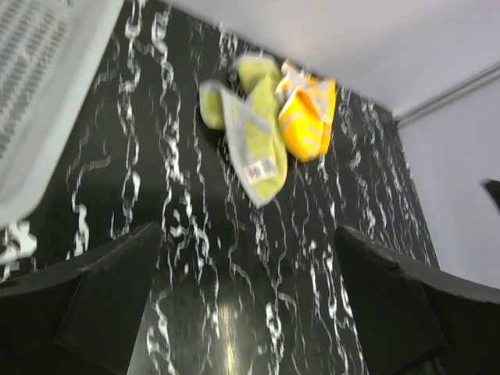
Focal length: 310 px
sensor-to-white barcode label at (262, 169) distance: 0.479 m
left or right from the jaws to the white barcode label at (262, 169): right
